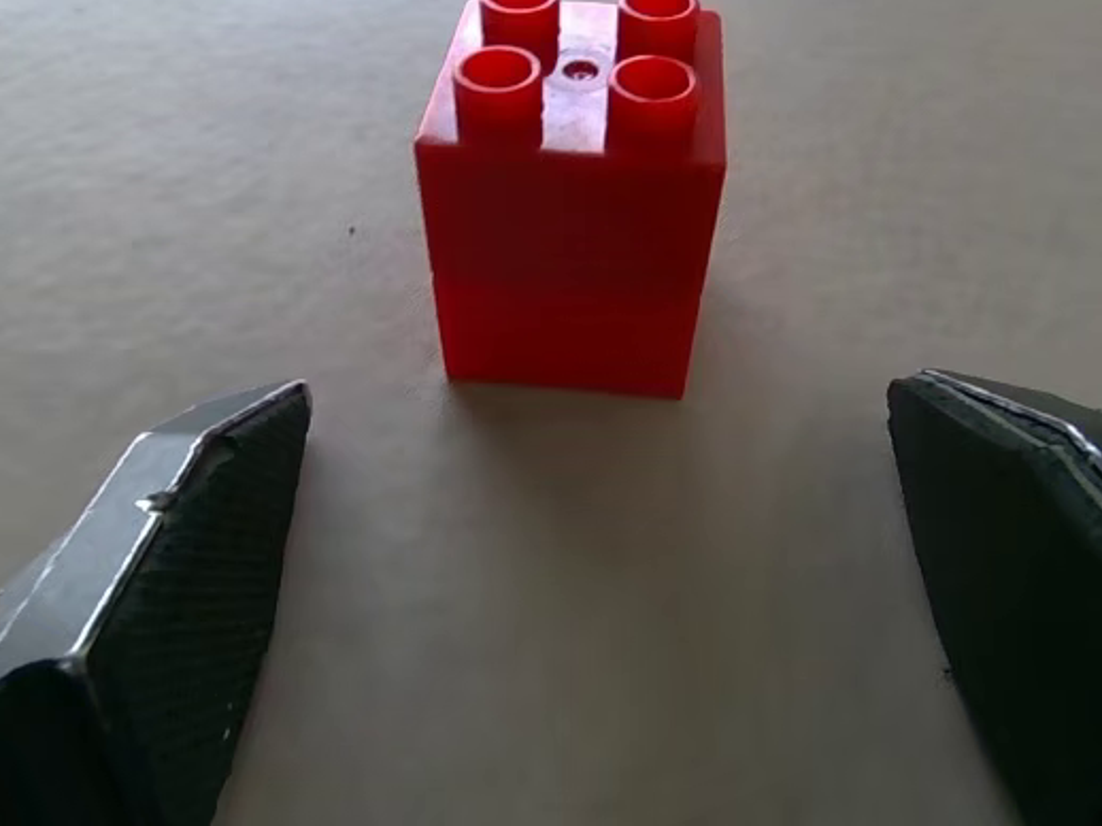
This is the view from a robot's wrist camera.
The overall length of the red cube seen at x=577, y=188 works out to 1.9 inches.
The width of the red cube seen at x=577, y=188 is 1.2 inches.
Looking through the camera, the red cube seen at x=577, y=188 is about 3.5 inches away.
